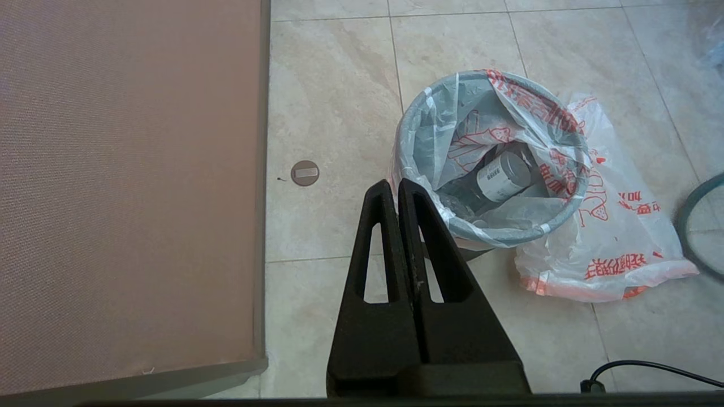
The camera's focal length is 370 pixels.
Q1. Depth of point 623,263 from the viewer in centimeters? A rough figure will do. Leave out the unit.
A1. 64

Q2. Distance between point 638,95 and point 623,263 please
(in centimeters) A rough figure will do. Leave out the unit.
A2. 46

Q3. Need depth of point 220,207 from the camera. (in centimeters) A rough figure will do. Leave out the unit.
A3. 53

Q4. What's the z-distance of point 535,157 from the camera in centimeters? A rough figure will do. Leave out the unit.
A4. 51

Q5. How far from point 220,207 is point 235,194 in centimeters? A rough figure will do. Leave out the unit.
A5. 5

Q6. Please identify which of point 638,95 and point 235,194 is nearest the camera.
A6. point 235,194

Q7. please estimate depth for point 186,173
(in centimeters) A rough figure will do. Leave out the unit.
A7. 47

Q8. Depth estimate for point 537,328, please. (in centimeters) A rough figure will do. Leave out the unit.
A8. 68

